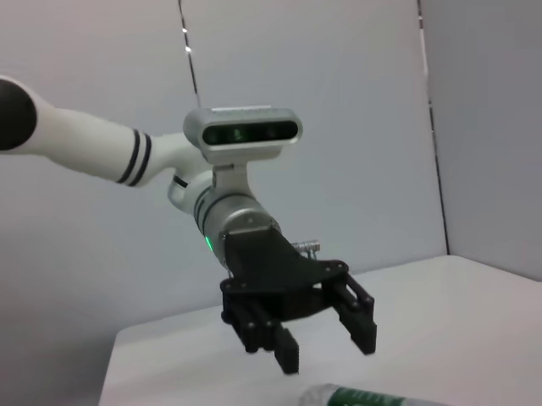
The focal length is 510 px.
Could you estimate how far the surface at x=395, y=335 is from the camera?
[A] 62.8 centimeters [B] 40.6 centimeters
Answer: [A] 62.8 centimeters
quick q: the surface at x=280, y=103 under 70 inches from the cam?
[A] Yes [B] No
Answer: [A] Yes
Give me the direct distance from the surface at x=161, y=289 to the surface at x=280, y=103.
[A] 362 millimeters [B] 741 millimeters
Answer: [A] 362 millimeters
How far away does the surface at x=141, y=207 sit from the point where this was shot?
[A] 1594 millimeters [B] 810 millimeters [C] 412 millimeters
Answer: [B] 810 millimeters
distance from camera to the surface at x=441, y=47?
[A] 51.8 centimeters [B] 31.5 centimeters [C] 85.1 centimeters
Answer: [C] 85.1 centimeters
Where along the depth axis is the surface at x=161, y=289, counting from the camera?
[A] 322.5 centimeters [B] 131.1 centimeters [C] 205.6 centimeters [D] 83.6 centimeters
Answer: [D] 83.6 centimeters
